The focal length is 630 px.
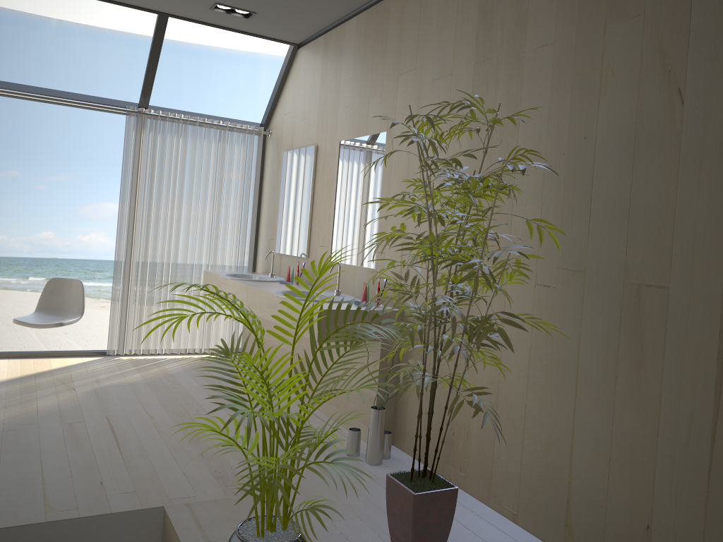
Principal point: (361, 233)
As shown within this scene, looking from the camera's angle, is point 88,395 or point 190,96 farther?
point 190,96

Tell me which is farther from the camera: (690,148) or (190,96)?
(190,96)

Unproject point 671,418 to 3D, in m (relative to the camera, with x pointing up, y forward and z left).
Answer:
(-0.62, 2.10, -1.04)

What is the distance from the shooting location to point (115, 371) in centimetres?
477

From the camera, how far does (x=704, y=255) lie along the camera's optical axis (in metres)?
2.04

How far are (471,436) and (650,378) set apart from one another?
1.05 meters

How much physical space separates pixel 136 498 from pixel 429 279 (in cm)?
175

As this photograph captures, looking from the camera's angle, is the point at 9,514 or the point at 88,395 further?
the point at 88,395

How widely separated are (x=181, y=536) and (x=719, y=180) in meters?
2.28

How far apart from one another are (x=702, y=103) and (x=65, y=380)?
4.23 m

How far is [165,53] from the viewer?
592 inches

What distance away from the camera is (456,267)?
7.88 ft

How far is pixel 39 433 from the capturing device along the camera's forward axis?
3.31 m

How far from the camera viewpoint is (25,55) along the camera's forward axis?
1388cm

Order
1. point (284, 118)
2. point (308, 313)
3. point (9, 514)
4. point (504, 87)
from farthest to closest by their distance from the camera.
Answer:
point (284, 118) → point (504, 87) → point (9, 514) → point (308, 313)

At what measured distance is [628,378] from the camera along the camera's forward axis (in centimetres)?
225

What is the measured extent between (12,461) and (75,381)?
1518 mm

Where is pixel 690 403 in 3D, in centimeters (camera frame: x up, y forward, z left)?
(-55, 204, -108)

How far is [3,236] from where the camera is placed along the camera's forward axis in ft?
45.3

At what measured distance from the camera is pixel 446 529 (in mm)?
2345

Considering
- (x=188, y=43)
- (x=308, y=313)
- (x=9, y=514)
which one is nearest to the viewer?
(x=308, y=313)

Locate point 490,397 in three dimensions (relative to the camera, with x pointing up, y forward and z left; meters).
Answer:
(-0.76, 2.89, -0.60)

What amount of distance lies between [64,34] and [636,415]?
15.2 metres
